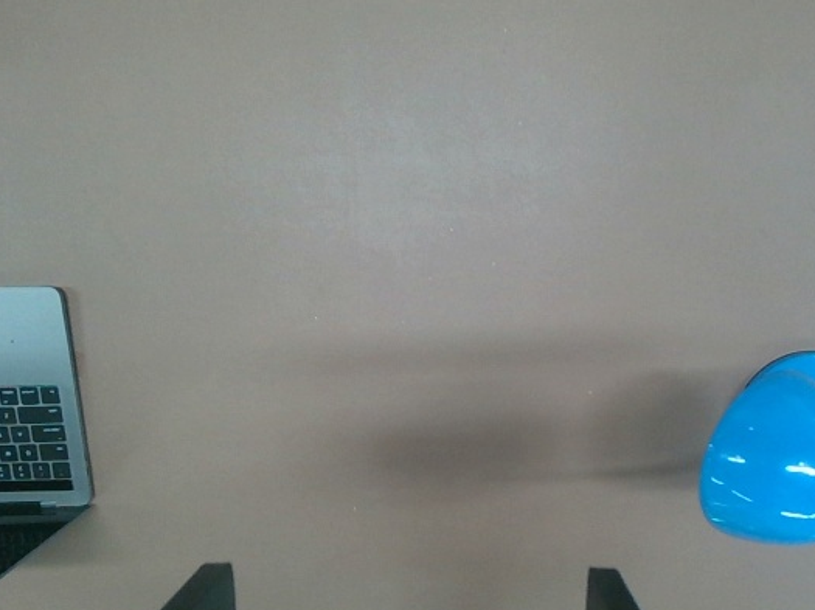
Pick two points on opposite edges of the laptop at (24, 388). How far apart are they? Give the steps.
Real size ≈ 23.5 cm
Opposite edges: (24, 287), (24, 556)
Size in pixels = 556 - 287 = 269 px
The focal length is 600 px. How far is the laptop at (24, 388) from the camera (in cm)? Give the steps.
Depth = focal length * real size / size in pixels = 600 * 23.5 / 269 = 52.4 cm
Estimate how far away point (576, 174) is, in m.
0.541
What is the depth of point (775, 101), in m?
0.534
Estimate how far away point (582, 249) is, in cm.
55.4
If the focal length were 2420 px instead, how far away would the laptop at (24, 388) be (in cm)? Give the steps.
Depth = focal length * real size / size in pixels = 2420 * 23.5 / 269 = 211.4 cm
